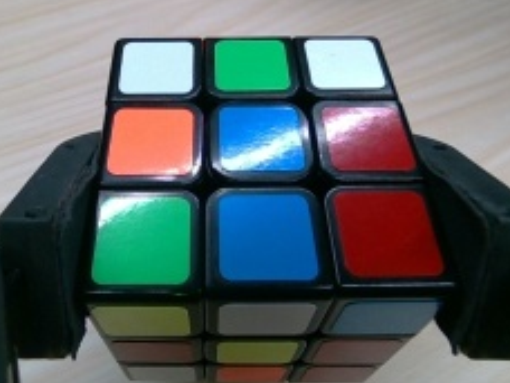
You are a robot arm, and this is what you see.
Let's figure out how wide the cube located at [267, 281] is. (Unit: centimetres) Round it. Around 5 cm, I'd say.
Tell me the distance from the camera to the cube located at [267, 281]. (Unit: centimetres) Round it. Around 7 cm.
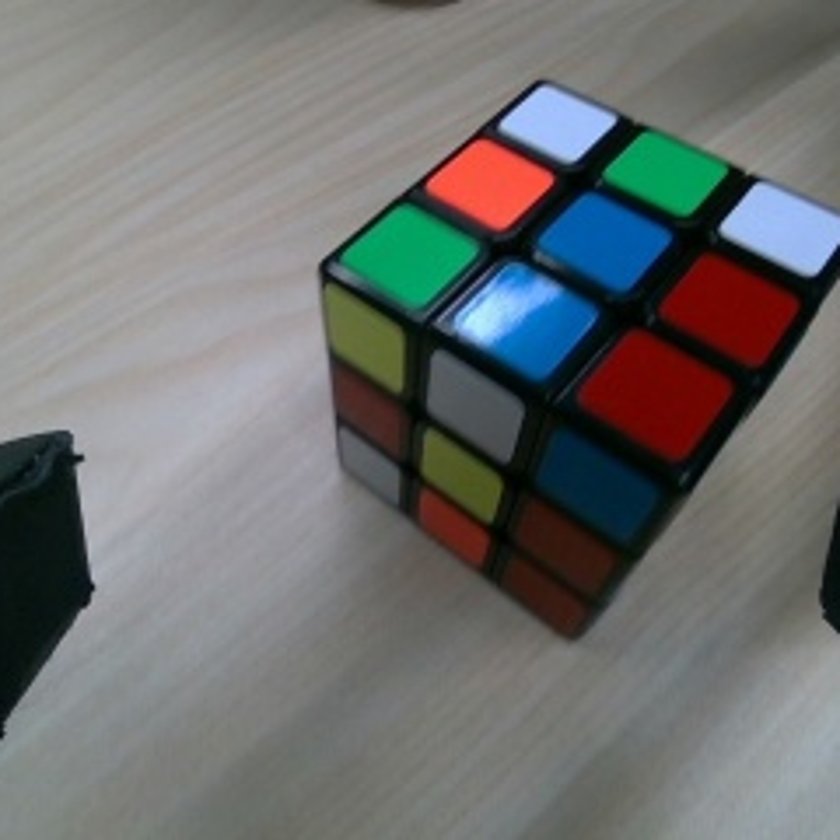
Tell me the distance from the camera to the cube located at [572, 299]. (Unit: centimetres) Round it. Around 10 cm.
